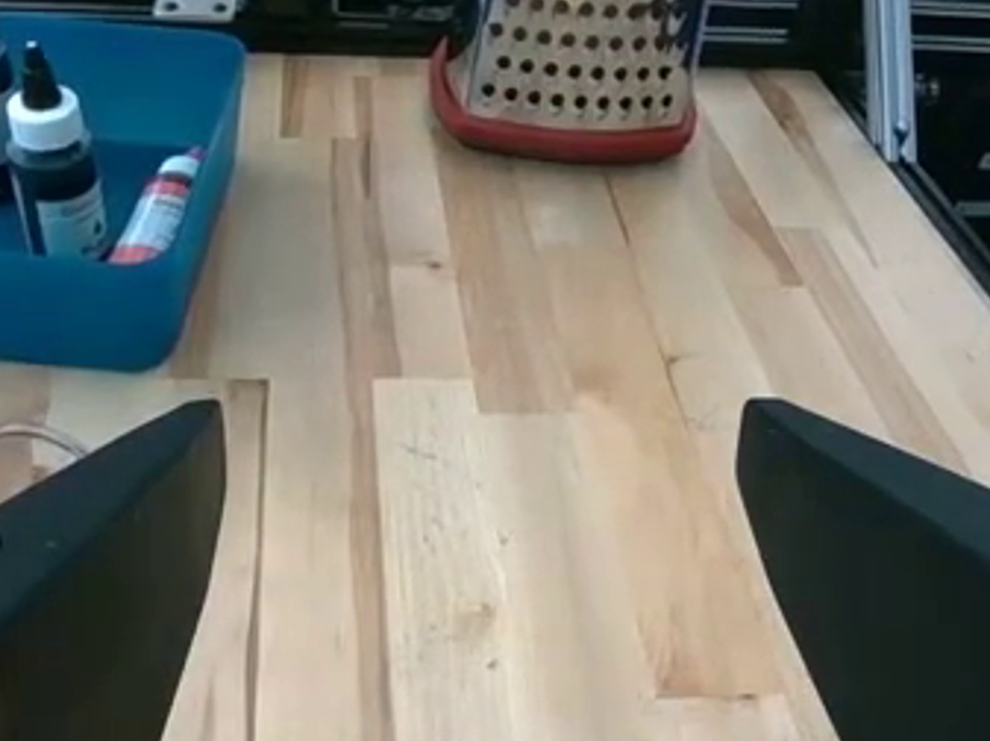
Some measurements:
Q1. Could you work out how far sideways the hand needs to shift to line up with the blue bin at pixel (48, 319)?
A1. 15.1 cm left

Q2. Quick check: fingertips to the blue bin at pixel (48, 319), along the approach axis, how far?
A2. 24.8 cm

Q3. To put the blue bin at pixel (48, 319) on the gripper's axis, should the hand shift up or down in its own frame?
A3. down

